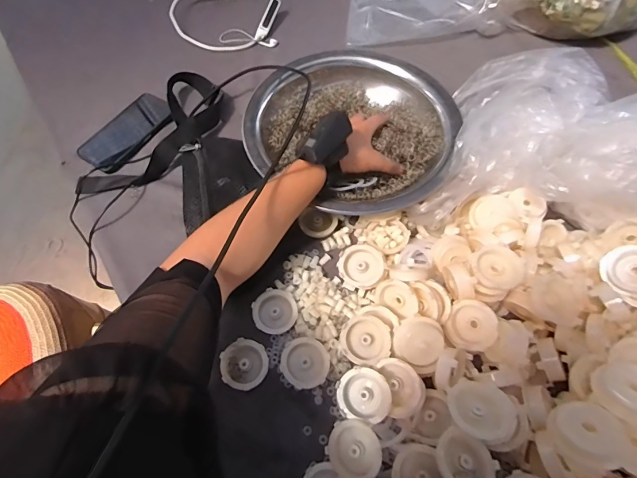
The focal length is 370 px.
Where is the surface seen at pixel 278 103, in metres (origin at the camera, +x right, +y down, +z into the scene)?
(-0.064, -0.211, 0.571)

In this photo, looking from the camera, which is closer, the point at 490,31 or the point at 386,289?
the point at 386,289

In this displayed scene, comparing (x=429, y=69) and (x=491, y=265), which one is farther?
(x=429, y=69)

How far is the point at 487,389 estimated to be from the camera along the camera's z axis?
382 millimetres

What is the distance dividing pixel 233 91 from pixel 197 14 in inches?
9.28

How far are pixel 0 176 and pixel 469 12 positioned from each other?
65.93 inches

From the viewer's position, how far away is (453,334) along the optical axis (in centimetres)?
43.5

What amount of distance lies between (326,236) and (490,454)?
29.4 cm

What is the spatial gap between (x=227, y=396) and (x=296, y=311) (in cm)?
12.5

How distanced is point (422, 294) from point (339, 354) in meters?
0.12

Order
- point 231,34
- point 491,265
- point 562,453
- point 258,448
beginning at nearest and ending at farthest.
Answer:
point 562,453 < point 258,448 < point 491,265 < point 231,34

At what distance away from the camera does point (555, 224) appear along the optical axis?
0.51 metres

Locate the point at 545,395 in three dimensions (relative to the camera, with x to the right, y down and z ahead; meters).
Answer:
(0.223, 0.155, 0.392)

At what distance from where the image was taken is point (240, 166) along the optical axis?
48.1 cm

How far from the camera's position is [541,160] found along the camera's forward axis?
1.465ft

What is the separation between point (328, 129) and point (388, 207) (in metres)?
0.13

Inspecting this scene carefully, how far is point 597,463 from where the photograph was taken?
32.9 cm

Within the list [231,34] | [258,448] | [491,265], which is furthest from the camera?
[231,34]

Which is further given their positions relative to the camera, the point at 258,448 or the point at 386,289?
the point at 386,289

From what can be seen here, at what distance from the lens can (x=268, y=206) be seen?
15.88 inches

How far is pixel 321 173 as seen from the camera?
17.04 inches

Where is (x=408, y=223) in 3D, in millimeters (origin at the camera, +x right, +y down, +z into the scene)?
(123, -22, 533)

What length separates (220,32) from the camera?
728mm
